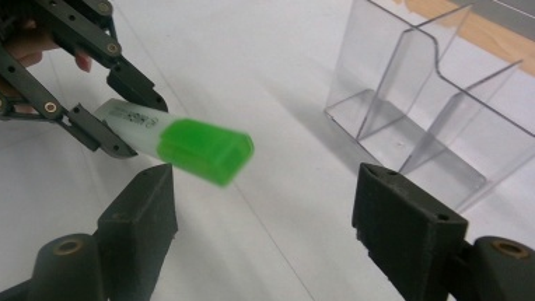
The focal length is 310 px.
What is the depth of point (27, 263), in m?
0.193
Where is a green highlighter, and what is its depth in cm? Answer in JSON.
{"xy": [210, 150], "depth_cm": 13.8}
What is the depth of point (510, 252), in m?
0.061
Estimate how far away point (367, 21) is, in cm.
18.5
